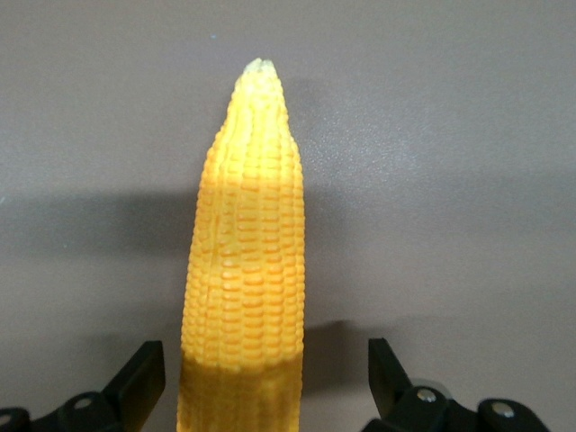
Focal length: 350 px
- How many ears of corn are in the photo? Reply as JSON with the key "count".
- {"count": 1}
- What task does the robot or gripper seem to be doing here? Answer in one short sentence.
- The open gripper seems to be lined up to pick up an ear of corn.
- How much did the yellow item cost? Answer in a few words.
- Can't tell from the photo.
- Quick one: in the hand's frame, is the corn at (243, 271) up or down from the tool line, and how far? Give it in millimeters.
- Up 46 millimeters
